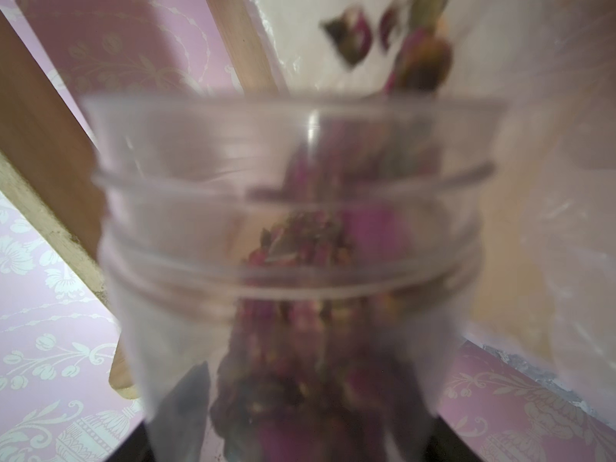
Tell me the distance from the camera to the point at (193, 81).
36 centimetres.
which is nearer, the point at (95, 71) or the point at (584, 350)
The point at (584, 350).
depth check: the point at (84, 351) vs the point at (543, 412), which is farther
The point at (543, 412).
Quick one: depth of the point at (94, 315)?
37 centimetres.
